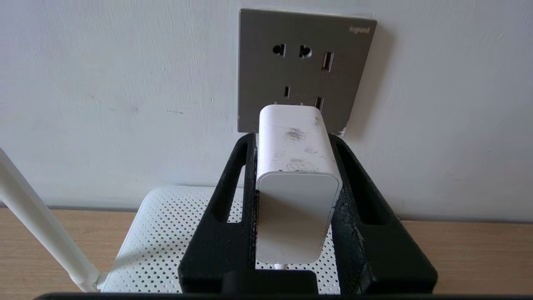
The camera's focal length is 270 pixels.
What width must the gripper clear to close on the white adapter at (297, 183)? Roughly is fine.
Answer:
Roughly 28 millimeters
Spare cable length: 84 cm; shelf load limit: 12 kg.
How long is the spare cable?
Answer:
84 cm
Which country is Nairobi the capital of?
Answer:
Nairobi is the capital of Kenya.
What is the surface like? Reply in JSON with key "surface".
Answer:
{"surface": "light wood-look surface"}
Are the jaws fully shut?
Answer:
No, the jaws are apart, with an object between them.
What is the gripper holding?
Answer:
It is holding a white power adapter.
